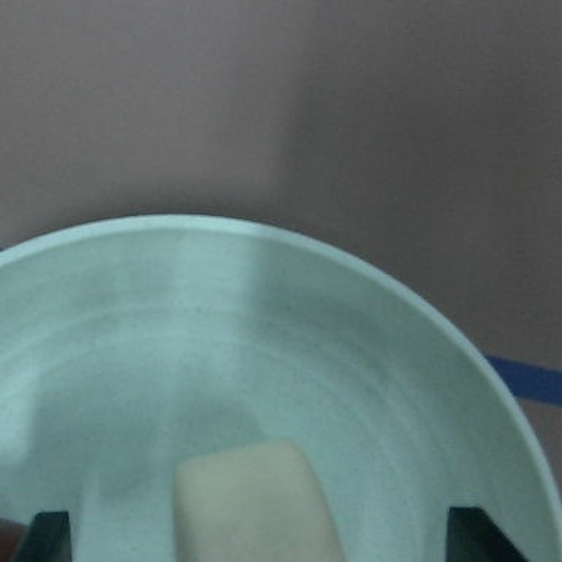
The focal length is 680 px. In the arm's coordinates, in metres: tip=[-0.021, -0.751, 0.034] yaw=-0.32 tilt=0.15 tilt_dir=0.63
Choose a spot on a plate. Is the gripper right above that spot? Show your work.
Plate: pixel (97, 355)
Going straight down, the gripper lands at: (251, 524)
Error right in the image ≈ -0.039 m
Error up in the image ≈ 0.041 m
Image right, in the arm's axes = (cos(yaw), sin(yaw)) = (cos(-0.32), sin(-0.32)) = (0.949, -0.315)
Image up, in the arm's axes = (-sin(yaw), cos(yaw)) = (0.315, 0.949)
Move = error right · image right + error up · image up = -0.039 · (0.949, -0.315) + 0.041 · (0.315, 0.949) = (-0.024, 0.051) m
New position = tip + move = (-0.021, -0.751) + (-0.024, 0.051) = (-0.045, -0.700) m
Length of the move = √((-0.024)² + 0.051²) = 0.056 m
Lined up (within 0.02 m)? 0.056 ≥ 0.02, so no
